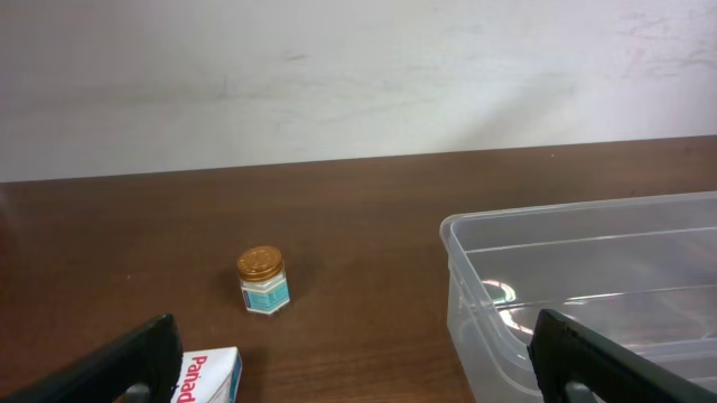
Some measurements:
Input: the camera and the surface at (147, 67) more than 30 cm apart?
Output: Yes.
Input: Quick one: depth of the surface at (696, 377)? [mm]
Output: 182 mm.
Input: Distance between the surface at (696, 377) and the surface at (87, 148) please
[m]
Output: 0.749 m.
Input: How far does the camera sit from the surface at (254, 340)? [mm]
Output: 300 mm.
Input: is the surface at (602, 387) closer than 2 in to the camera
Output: No.
